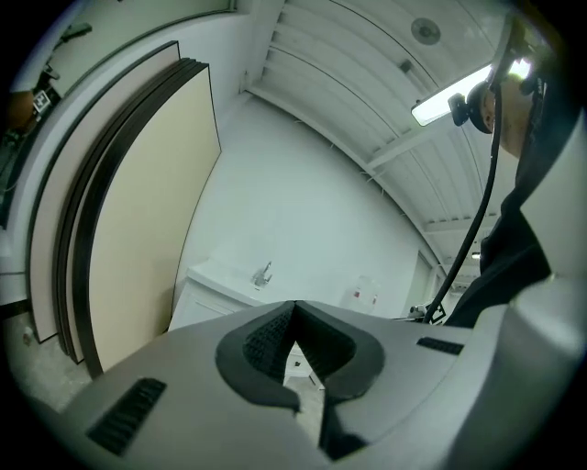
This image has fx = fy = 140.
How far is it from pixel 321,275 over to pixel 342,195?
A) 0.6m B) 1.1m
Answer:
B
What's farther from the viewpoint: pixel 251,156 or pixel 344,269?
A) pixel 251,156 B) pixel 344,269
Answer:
B
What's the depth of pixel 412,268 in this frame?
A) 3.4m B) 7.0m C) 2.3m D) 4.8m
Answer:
C
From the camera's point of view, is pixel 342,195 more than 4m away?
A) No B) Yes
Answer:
A
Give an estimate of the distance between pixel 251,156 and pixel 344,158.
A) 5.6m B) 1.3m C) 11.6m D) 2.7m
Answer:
B
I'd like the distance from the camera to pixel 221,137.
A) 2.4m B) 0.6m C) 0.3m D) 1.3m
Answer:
D
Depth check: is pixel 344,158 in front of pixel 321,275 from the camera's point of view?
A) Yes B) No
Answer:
B
